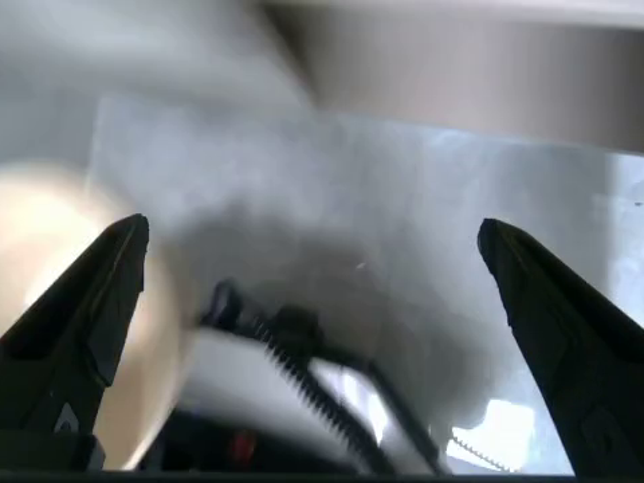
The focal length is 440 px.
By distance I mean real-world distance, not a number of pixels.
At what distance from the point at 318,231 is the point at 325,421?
32.3cm

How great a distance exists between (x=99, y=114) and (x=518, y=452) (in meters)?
0.914

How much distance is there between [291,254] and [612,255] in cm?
47.0

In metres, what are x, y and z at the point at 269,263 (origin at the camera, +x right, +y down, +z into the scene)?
(-0.092, 0.038, 0.745)

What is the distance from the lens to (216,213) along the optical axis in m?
0.748

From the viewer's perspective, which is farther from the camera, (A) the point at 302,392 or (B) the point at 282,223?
(B) the point at 282,223

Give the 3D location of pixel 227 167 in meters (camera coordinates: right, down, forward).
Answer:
(-0.161, -0.127, 0.734)

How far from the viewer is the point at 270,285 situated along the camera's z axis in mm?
750

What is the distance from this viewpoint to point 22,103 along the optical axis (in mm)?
606

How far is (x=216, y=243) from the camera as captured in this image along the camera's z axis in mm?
756

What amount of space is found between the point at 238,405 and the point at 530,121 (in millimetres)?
478

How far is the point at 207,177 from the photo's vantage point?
742 mm

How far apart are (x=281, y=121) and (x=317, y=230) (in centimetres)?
18.7

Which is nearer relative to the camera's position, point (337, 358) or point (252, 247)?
point (337, 358)

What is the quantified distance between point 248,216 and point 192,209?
0.343 ft

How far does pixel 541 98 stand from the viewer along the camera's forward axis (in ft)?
1.712

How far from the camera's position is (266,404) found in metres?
0.496

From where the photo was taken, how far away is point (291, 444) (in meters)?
0.502

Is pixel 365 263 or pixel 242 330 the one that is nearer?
pixel 242 330

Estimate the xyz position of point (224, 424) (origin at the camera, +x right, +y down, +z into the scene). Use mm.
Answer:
(-116, 219, 514)

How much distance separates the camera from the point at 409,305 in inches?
28.18
